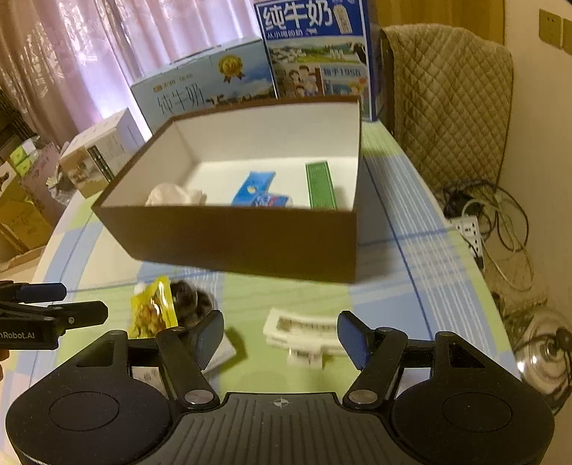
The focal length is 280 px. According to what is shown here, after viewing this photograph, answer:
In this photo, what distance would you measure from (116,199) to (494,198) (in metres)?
0.98

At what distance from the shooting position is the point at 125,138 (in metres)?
0.53

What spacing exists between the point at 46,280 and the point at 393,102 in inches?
34.20

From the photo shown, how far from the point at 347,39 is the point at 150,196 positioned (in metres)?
0.44

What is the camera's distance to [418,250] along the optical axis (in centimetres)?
31.5

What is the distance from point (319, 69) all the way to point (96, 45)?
54.27 inches

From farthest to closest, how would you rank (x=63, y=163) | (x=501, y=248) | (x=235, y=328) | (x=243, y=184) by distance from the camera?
1. (x=501, y=248)
2. (x=63, y=163)
3. (x=243, y=184)
4. (x=235, y=328)

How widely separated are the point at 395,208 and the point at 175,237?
0.29m

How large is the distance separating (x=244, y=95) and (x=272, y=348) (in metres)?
0.47

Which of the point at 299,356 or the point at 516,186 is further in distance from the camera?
the point at 516,186

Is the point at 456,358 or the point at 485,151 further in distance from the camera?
the point at 485,151

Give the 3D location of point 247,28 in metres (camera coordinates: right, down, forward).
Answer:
(-0.183, -1.016, 1.106)

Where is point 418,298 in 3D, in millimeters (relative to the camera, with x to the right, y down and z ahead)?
(144, 70, 274)

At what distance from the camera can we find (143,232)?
322 mm

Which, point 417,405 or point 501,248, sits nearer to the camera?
point 417,405

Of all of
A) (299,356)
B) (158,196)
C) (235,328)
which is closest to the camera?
(299,356)

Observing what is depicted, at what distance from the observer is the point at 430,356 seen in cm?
7.6

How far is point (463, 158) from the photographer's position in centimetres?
67.8

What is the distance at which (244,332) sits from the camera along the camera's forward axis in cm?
29.0

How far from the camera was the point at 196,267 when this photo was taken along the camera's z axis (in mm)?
360

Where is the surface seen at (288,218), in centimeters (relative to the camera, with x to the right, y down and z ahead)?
(0.3, -1.2, 24.1)

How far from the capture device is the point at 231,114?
0.44 metres

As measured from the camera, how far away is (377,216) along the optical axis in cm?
36.3
